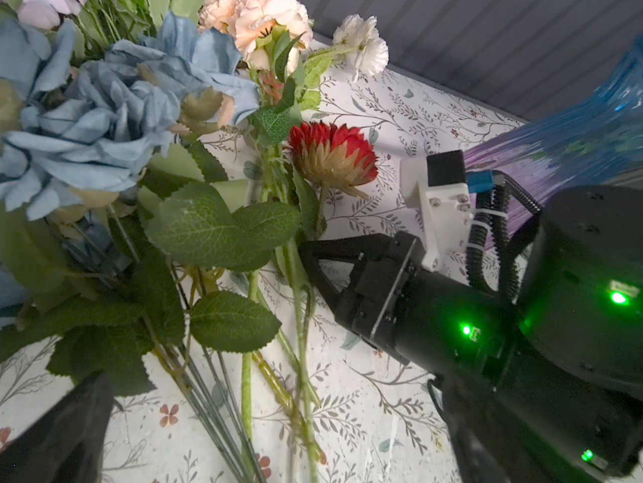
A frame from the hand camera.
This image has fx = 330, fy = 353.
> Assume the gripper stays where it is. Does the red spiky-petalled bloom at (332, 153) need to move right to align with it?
no
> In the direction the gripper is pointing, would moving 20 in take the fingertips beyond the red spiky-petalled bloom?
yes
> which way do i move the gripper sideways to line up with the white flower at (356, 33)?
right
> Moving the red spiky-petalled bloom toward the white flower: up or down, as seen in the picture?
up
